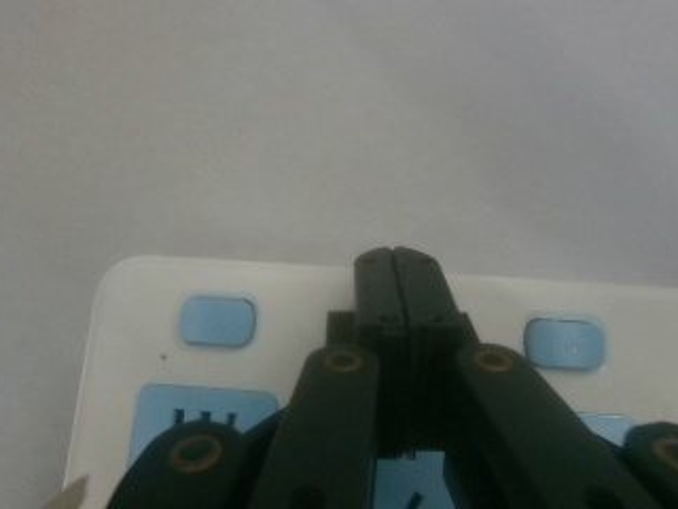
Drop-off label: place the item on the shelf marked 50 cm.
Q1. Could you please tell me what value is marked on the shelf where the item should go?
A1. 50 cm

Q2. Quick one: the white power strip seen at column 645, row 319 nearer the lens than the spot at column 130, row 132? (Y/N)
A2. Y.

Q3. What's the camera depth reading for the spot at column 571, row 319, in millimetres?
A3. About 111 millimetres.

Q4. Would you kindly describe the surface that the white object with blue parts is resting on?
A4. A plain, pale grey surface

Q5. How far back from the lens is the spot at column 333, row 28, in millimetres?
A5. About 161 millimetres.

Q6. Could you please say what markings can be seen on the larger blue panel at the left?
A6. Short dark slots in a row

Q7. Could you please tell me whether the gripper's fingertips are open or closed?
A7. The gripper's fingertips are closed together.

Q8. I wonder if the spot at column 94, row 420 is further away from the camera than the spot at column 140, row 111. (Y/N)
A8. N.

